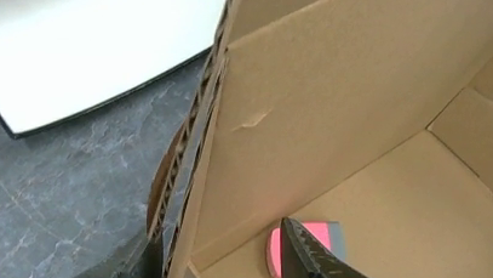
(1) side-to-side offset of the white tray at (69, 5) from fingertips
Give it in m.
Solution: Left 0.128 m
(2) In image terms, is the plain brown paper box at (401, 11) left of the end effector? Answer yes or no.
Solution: No
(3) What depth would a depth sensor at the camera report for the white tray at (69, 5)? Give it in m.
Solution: 0.394 m
